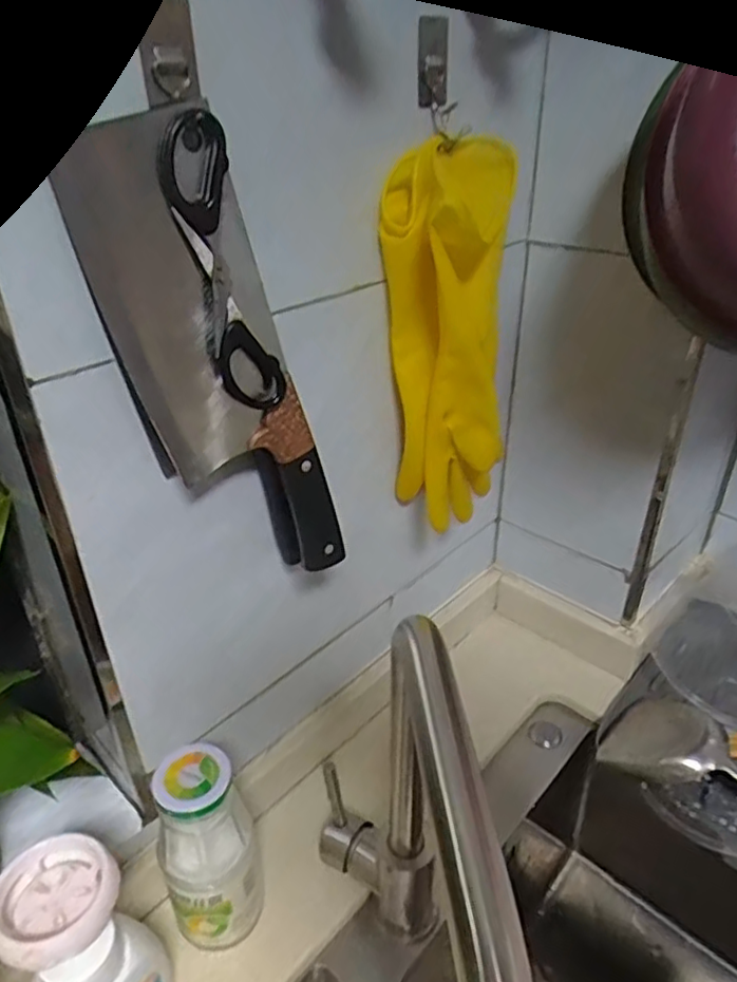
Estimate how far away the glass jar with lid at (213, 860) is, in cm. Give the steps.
Edges: (182, 748), (231, 947)
Actual size across the view ≈ 14.0 cm
Apparent size = sqrt((231 - 182)^2 + (947 - 748)^2) = 205 px
Focal length ≈ 670 px
Distance = focal length * actual size / apparent size = 670 * 14.0 / 205 = 45.8 cm
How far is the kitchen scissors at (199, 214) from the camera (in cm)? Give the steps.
Edges: (180, 114), (255, 409)
Actual size across the view ≈ 16.2 cm
Apparent size = sqrt((255 - 180)^2 + (409 - 114)^2) = 304 px
Distance = focal length * actual size / apparent size = 670 * 16.2 / 304 = 35.7 cm
